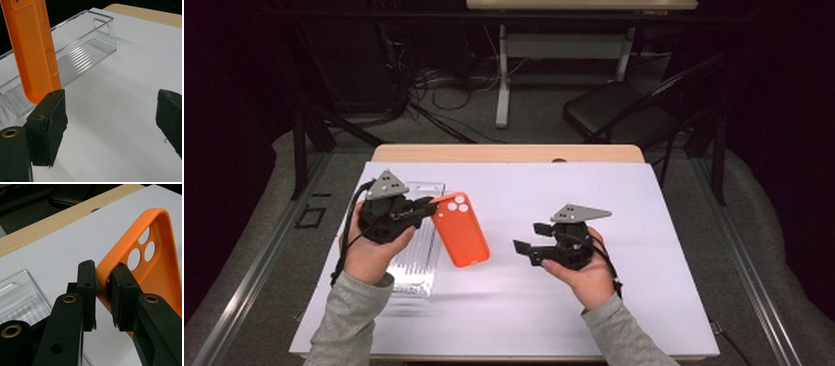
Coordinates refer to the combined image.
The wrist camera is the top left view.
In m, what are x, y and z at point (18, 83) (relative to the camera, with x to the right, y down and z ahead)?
(-0.160, -0.018, 0.369)

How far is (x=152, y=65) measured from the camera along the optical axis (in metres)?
0.310

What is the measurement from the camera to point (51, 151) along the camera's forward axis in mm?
76

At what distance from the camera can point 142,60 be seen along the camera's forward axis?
0.327 metres

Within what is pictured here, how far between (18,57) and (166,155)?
0.680ft

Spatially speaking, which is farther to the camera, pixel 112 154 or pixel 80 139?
pixel 80 139

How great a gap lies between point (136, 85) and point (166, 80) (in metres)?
0.050

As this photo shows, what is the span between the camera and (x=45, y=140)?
2.86 inches

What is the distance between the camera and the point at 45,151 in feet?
0.241

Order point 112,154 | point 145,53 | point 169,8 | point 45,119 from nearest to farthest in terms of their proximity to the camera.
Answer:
point 45,119 → point 112,154 → point 145,53 → point 169,8

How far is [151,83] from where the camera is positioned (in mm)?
280

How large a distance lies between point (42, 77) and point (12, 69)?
0.287m

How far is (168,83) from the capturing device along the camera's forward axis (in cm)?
27.3

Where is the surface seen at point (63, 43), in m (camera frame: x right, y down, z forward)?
(-0.072, -0.128, 0.446)

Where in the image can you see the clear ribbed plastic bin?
(62, 57)

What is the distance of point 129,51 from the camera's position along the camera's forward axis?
358mm

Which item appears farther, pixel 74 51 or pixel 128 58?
pixel 74 51

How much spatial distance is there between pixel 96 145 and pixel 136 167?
5.9cm
